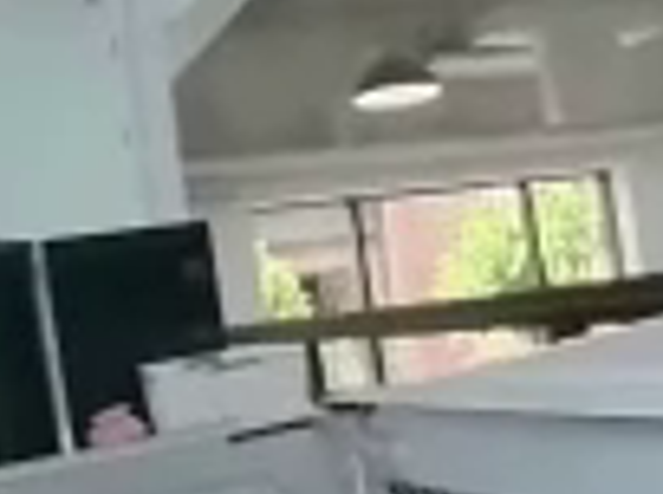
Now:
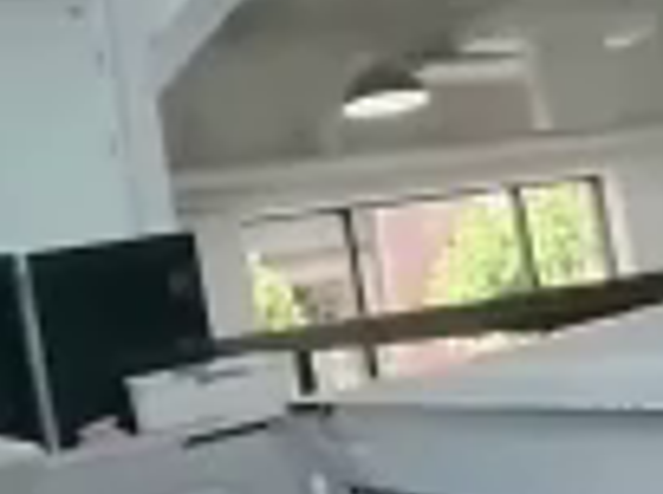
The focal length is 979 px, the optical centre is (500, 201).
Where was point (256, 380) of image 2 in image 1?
[269, 370]
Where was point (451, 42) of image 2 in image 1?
[463, 35]
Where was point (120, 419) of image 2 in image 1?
[132, 408]
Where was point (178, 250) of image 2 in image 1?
[192, 238]
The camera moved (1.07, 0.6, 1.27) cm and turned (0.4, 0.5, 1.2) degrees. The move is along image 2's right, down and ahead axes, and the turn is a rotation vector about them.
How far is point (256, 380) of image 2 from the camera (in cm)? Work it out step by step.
Match in image 1: (269, 370)
Lens distortion: small
Corrected for the turn = (269, 370) rotated by (-0.4, -0.5, -1.2) degrees = (263, 382)
Shift in x = 263 - 256 = 7 px, too small to triangulate
Depth ~ 155.1 cm
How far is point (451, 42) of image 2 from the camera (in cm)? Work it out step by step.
Match in image 1: (463, 35)
Lens distortion: small
Corrected for the turn = (463, 35) rotated by (-0.4, -0.5, -1.2) degrees = (451, 43)
Shift in y = 43 - 42 = 1 px, too small to triangulate
Depth ~ 564.5 cm
